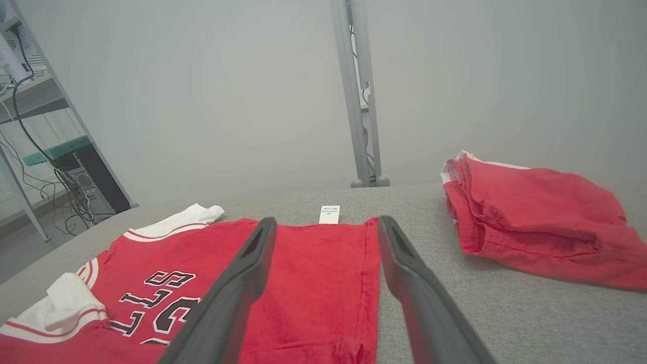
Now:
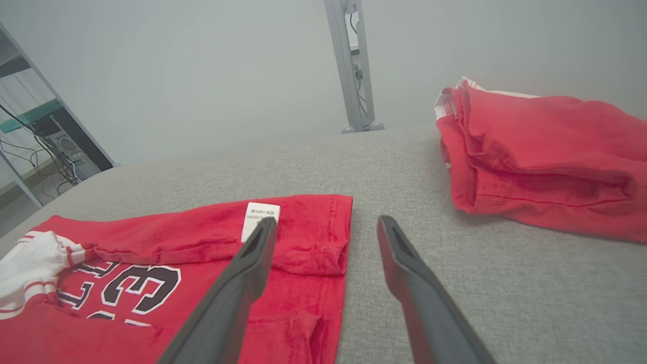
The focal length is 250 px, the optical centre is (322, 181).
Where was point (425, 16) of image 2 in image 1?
[427, 92]
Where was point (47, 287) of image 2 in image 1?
[102, 314]
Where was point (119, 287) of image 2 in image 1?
[170, 316]
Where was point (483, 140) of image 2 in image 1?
[483, 205]
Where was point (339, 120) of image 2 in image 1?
[349, 173]
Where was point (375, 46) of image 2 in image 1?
[384, 113]
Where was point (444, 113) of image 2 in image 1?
[448, 178]
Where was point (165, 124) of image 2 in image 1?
[187, 168]
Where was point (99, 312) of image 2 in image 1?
[152, 339]
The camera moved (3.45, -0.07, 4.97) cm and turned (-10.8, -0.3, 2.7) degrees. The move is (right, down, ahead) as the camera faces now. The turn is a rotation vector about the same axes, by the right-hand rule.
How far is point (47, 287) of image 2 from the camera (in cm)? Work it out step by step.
Match in image 1: (102, 314)
Lens distortion: too large to triangulate
Estimated depth ≈ 21.3 cm
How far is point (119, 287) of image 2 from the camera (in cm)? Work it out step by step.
Match in image 1: (170, 316)
Lens distortion: too large to triangulate
Estimated depth ≈ 21.1 cm
